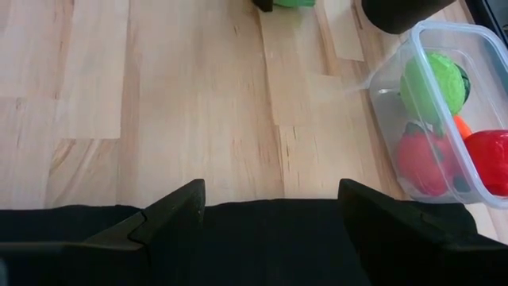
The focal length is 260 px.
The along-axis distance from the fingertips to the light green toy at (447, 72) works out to 14 centimetres.
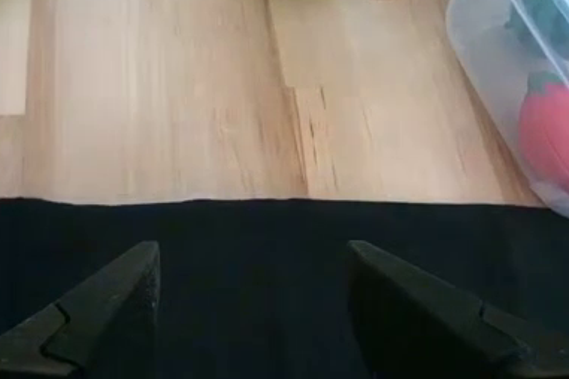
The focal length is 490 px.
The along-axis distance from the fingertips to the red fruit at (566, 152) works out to 13 centimetres.
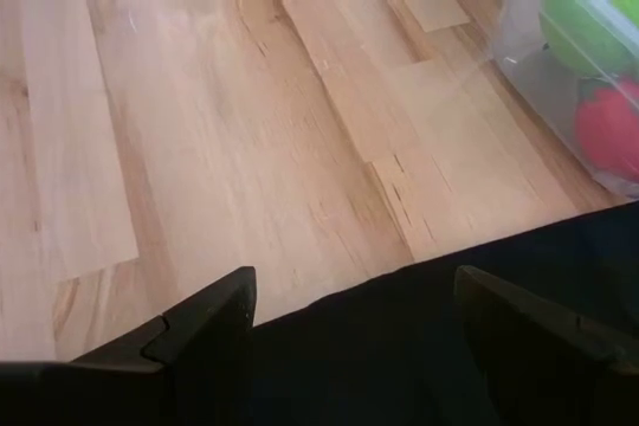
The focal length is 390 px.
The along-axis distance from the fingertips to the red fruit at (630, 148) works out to 11 centimetres.
